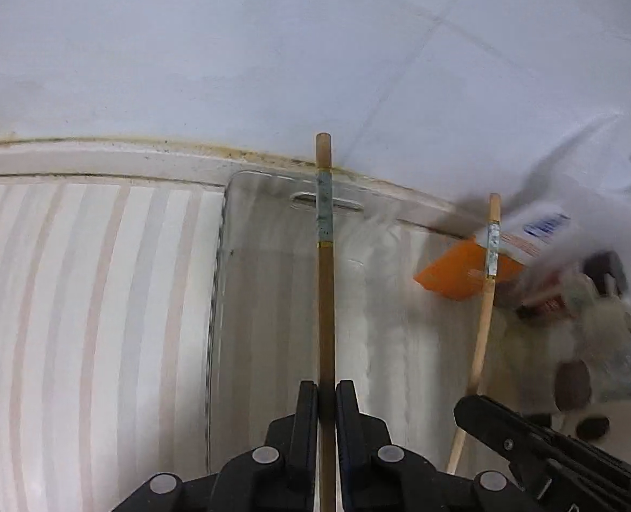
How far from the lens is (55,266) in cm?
25.0

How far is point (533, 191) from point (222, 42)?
0.344 metres

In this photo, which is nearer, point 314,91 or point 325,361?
point 325,361

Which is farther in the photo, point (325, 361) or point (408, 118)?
point (408, 118)

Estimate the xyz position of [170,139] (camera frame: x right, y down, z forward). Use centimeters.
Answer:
(-13.7, -11.6, 28.3)

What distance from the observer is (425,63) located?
0.203 metres

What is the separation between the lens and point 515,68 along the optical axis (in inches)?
7.36

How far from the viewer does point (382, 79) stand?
22.3 centimetres

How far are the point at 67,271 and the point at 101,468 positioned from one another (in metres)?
0.183

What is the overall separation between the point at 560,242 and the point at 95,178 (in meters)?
0.485

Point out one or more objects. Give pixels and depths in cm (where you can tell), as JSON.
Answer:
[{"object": "clear plastic bin", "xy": [268, 315]}, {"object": "table", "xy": [50, 315], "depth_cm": 23.2}, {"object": "chopstick", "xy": [324, 315], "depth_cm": 12.9}]

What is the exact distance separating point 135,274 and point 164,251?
0.116 ft

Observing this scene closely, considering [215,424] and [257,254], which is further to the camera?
[257,254]

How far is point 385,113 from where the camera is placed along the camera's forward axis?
0.256m

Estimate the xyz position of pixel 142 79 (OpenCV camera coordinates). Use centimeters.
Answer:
(-13.7, -14.7, 21.3)

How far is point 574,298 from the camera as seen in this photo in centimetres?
28.9

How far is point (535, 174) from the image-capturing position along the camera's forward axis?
29.0 cm

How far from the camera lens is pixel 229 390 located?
0.851 ft
